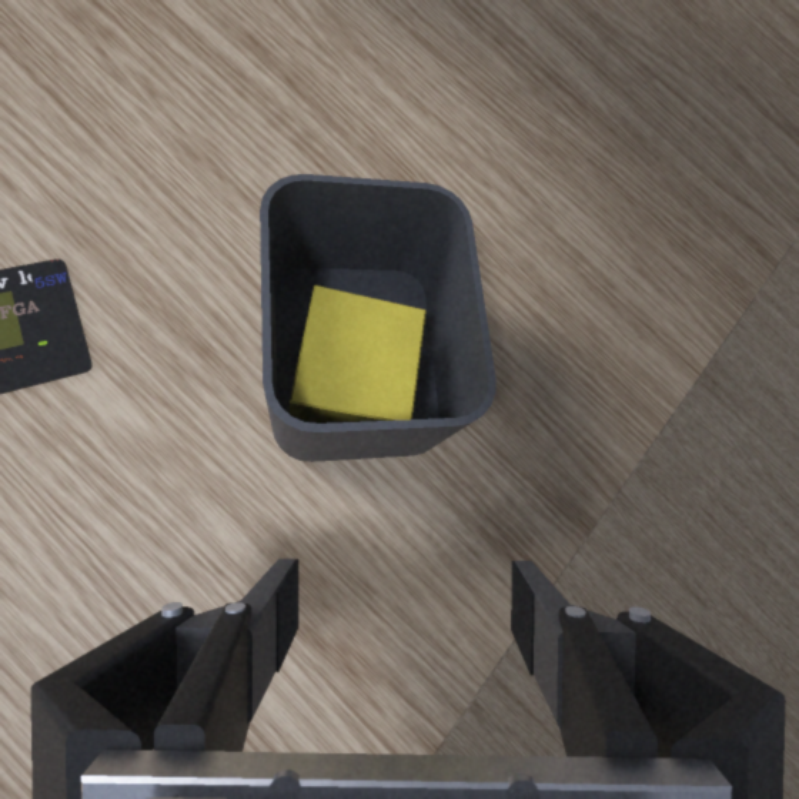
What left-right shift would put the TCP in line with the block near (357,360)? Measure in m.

0.018 to the left

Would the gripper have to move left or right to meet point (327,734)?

left

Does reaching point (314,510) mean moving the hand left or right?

left

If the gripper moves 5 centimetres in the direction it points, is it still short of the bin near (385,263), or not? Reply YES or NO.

YES

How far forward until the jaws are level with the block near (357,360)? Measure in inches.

1.1

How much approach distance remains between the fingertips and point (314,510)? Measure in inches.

1.8

